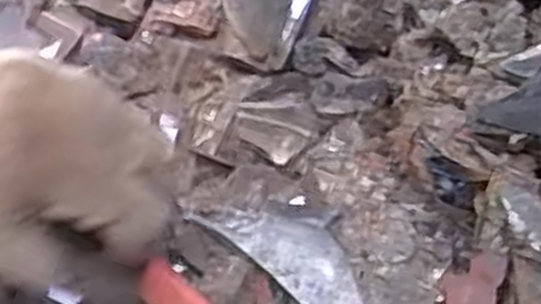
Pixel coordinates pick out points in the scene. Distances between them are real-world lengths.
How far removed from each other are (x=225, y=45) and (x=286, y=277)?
18.7 centimetres

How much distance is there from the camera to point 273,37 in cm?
62.5

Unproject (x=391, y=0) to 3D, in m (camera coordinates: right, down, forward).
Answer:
(0.081, -0.101, 0.599)

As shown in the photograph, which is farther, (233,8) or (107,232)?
(233,8)

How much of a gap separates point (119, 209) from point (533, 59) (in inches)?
10.07

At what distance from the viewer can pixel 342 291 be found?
0.53 metres

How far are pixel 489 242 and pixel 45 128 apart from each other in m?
0.25

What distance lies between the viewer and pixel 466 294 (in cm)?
49.4

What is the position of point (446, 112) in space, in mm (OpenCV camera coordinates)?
(103, -23, 522)

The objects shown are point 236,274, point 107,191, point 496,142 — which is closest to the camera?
point 107,191

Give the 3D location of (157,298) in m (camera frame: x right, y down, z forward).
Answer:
(-0.065, 0.085, 0.534)

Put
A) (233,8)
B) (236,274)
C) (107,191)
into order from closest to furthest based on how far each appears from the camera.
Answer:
(107,191)
(236,274)
(233,8)

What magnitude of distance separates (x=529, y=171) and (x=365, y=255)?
4.59 inches

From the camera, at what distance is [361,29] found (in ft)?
2.01

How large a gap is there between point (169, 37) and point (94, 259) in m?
0.27

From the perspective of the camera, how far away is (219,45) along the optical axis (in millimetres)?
652

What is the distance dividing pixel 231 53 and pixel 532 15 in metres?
0.22

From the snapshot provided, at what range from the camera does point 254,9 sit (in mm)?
630

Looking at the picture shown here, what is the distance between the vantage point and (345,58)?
628mm

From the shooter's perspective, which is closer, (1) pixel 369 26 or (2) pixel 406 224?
(2) pixel 406 224

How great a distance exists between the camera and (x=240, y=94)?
0.62m

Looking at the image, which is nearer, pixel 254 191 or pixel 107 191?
pixel 107 191

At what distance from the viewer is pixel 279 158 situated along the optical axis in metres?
0.61
